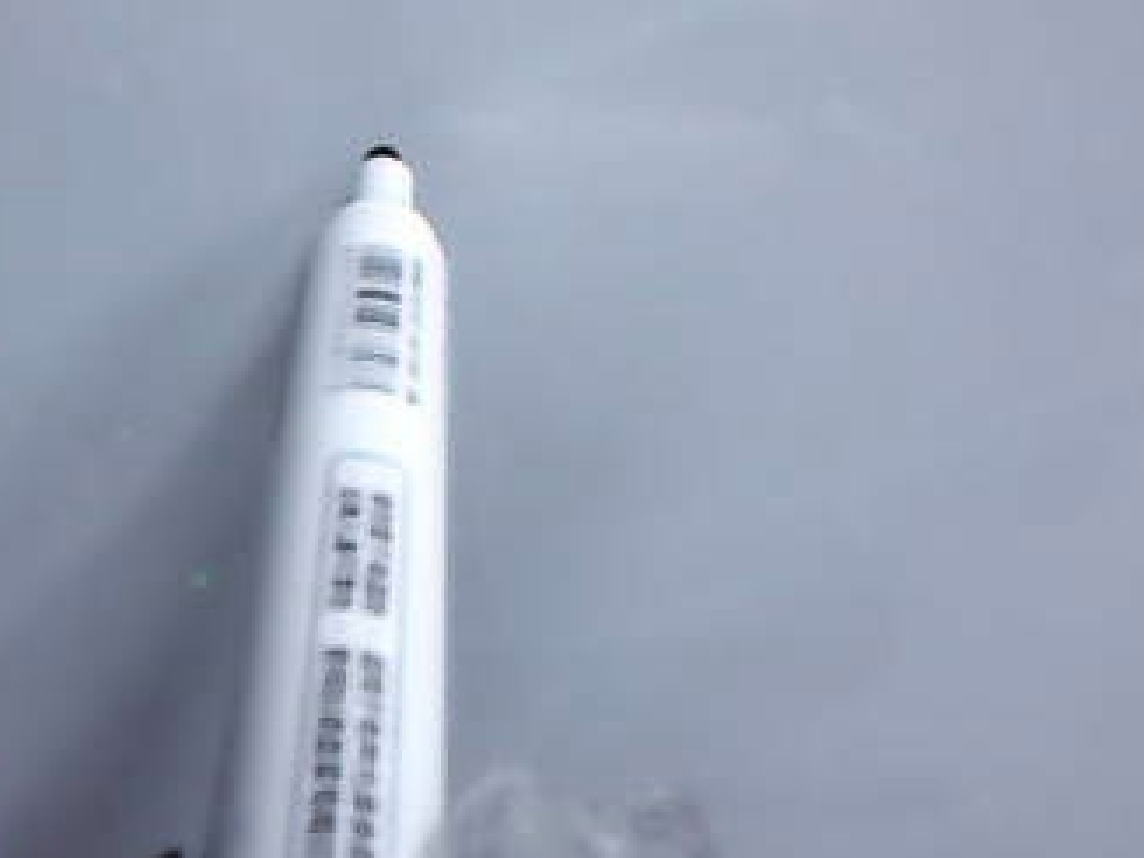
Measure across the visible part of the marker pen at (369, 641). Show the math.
True size: about 1.3 cm
Opposite edges: (259, 629), (447, 650)
Size in the image = sqrt((447 - 259)^2 + (650 - 629)^2) = 189 px
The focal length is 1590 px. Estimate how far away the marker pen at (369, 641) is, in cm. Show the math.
Depth = focal length * true size / size in the image = 1590 * 1.3 / 189 = 10.9 cm
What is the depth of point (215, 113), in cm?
18.0
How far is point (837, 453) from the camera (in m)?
0.18
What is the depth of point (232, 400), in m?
0.19
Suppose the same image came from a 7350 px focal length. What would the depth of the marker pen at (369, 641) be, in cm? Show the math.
Depth = focal length * true size / size in the image = 7350 * 1.3 / 189 = 50.6 cm
